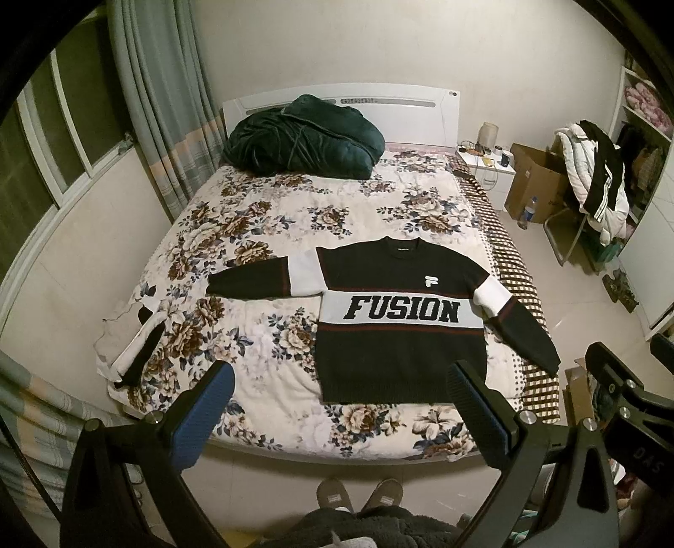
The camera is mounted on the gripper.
**For the log: distance between the dark green bundled quilt at (303, 135) and the spot at pixel (535, 226) in metres? Just the number.**
1.978

**please estimate depth for the white nightstand at (488, 173)
Measure in metres. Just the number.**
1.494

**the depth at the spot at pixel (391, 332) in metres? Just the number.**
0.741

**In terms of depth, which comes first from the camera: the black sweater at (400, 354) or the dark green bundled quilt at (303, 135)?**
black sweater

**What's the distance from my viewpoint to the floral bed at (261, 236) in metres? Just the number.**
1.046

